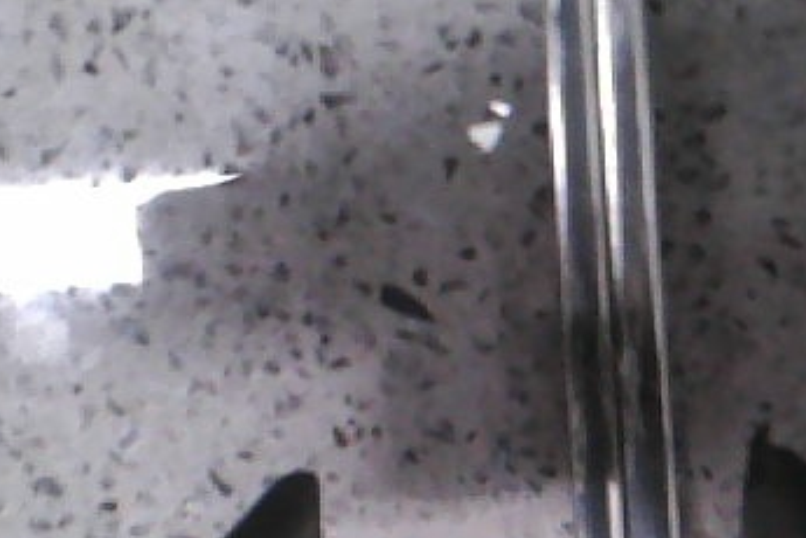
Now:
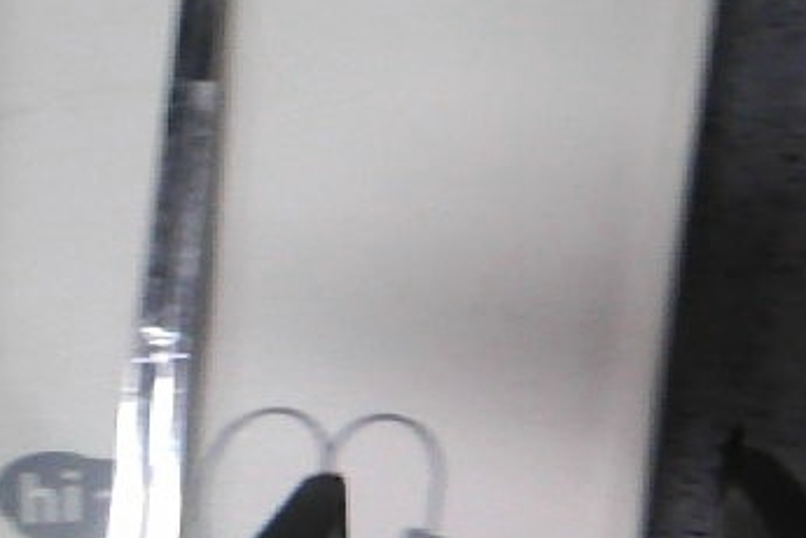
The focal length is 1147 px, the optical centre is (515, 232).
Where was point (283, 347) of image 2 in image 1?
out of view
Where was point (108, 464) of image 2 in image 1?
out of view
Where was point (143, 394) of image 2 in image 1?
out of view
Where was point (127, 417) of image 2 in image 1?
out of view
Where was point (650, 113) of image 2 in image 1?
out of view
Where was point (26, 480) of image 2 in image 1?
out of view
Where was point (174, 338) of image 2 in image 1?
out of view
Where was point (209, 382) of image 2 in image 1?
out of view
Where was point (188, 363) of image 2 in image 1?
out of view
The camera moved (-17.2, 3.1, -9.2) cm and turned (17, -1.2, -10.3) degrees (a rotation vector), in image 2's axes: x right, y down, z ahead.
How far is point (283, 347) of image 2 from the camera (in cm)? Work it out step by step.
In image 1: out of view, so can't triangulate
Depth ≈ 22.8 cm
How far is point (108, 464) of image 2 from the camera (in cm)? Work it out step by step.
In image 1: out of view, so can't triangulate
Depth ≈ 22.9 cm
